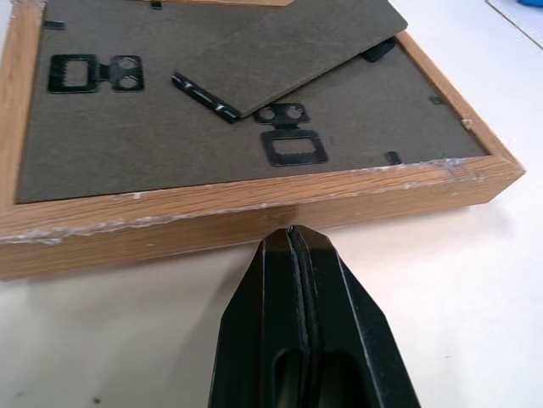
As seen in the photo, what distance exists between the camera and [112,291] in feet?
0.314

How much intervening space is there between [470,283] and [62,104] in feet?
0.506

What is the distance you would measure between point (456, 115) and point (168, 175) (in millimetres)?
123

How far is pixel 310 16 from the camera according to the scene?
5.81 inches

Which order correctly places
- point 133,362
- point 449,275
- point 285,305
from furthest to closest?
1. point 449,275
2. point 133,362
3. point 285,305

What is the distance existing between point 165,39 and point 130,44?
1.4 cm

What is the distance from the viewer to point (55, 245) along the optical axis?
0.076 m

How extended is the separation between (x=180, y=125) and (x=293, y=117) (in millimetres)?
42

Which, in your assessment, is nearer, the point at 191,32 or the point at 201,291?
the point at 201,291

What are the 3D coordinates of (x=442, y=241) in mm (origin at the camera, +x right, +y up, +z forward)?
(71, -15, 135)

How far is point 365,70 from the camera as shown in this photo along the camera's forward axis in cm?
15.1

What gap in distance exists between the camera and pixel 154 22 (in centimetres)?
14.2

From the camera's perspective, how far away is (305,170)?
4.24 inches

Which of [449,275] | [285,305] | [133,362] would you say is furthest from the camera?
[449,275]

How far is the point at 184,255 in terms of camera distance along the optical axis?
0.100m

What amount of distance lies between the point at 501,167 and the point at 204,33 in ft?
0.422

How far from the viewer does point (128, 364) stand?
0.292 feet

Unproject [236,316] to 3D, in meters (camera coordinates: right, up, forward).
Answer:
(-0.006, -0.021, 0.063)

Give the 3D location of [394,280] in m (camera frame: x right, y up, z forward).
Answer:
(0.045, -0.027, 0.120)

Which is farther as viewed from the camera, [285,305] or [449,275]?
[449,275]

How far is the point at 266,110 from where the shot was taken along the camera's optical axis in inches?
4.84

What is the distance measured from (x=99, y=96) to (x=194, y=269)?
0.064m

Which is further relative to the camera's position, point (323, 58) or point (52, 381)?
point (323, 58)
